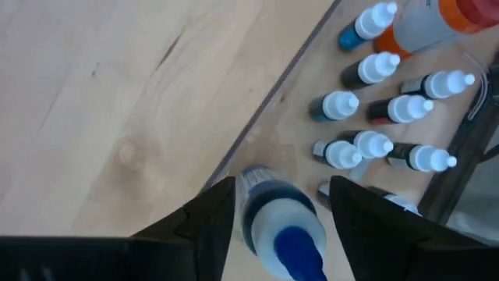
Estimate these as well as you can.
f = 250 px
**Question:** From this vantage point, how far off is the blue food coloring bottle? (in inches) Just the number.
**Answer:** 3.5

